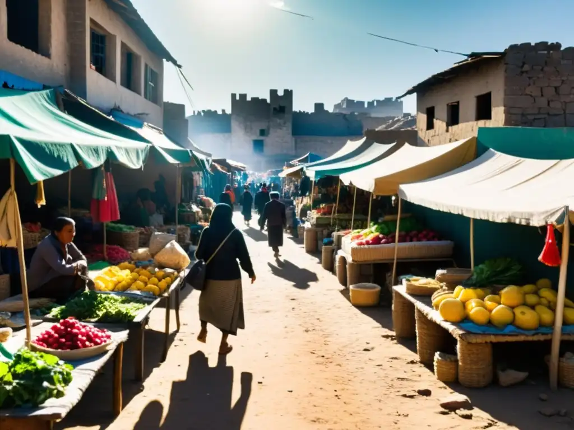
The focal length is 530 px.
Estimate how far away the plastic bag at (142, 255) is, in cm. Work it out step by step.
Opposite edges: (130, 256), (150, 254)
Real span: about 32.2 cm
Apparent span = sqrt((150 - 130)^2 + (256 - 254)^2) = 20 px
Distance from the camera = focal length * real span / apparent span = 530 * 32.2 / 20 = 853.3 cm
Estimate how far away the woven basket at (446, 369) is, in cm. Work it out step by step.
Opposite edges: (445, 353), (445, 382)
Real span: about 27.8 cm
Apparent span = 382 - 353 = 29 px
Distance from the camera = focal length * real span / apparent span = 530 * 27.8 / 29 = 508.1 cm
